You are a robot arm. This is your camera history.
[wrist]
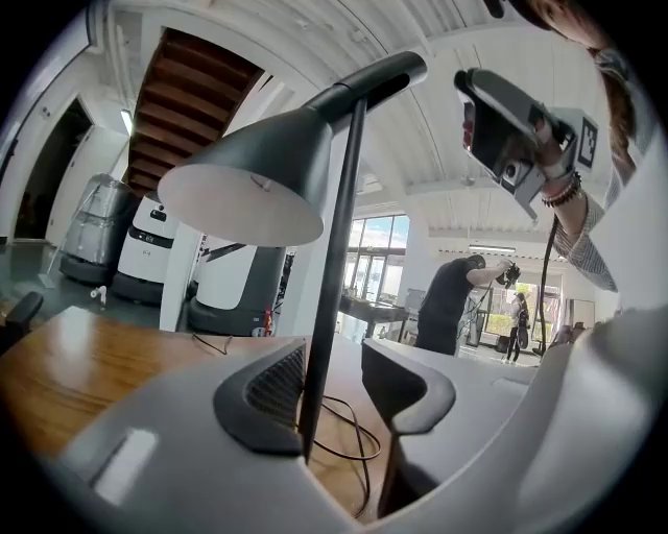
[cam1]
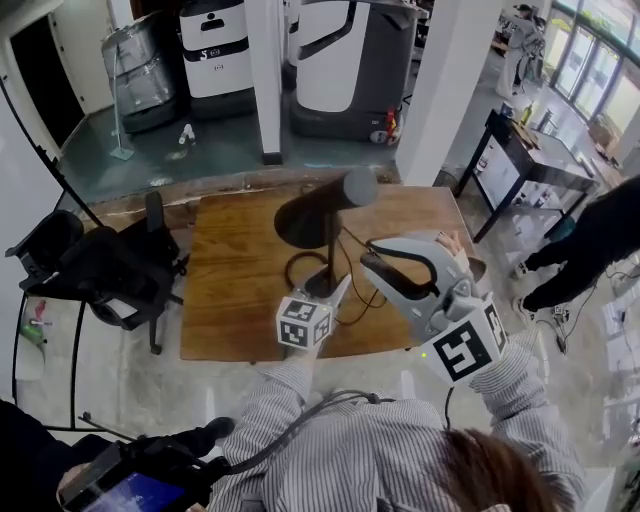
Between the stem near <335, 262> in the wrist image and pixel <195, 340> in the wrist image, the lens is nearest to the stem near <335, 262> in the wrist image.
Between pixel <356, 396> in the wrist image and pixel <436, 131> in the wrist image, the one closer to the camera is pixel <356, 396> in the wrist image.
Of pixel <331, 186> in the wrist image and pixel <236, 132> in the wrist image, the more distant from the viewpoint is pixel <331, 186> in the wrist image.
